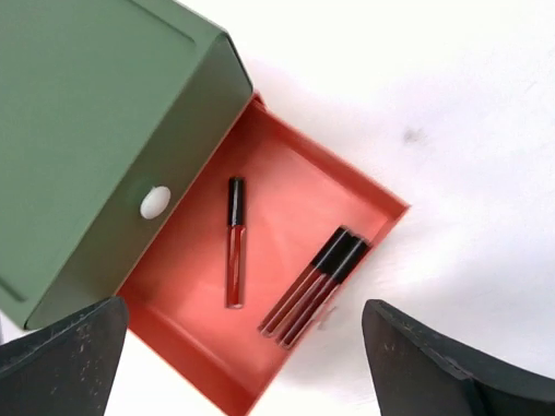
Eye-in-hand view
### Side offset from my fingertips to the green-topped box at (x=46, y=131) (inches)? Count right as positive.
-4.3

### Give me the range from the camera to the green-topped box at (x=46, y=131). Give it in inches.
9.0

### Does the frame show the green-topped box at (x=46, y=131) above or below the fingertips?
above

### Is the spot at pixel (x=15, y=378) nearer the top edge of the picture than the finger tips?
no

